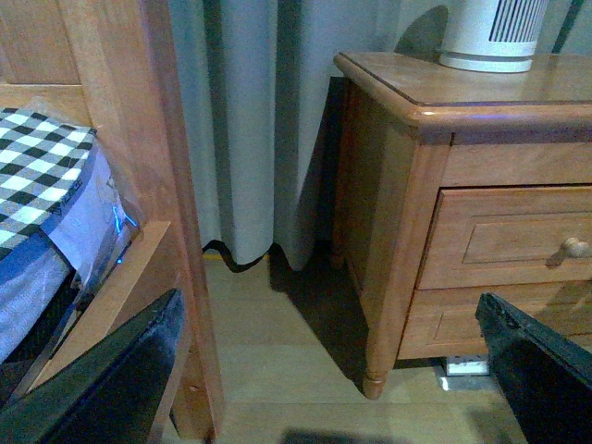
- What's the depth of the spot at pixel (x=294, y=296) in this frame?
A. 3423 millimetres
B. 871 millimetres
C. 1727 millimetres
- B.
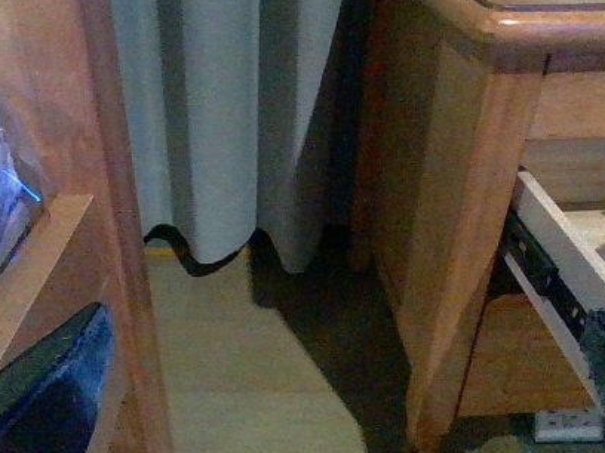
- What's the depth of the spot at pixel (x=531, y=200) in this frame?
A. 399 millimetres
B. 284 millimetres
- A.
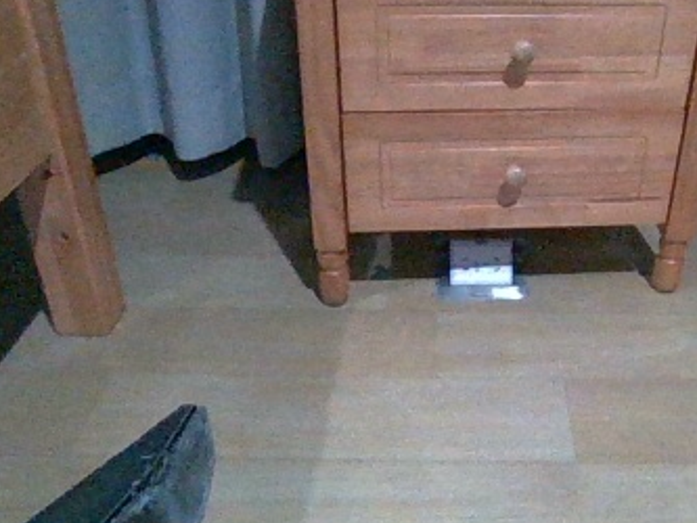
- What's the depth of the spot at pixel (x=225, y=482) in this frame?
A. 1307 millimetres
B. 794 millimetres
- B.
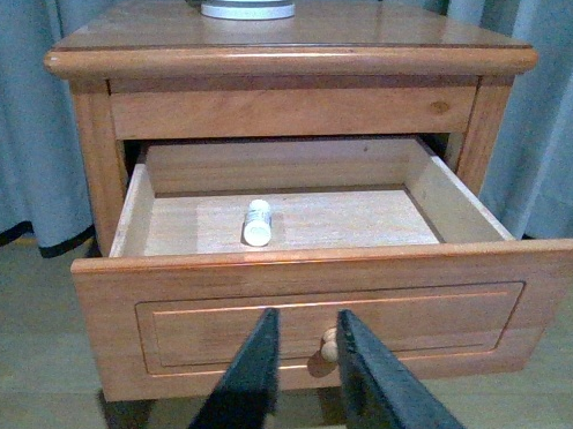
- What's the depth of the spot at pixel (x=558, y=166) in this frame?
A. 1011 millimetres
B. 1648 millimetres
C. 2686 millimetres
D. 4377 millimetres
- A.
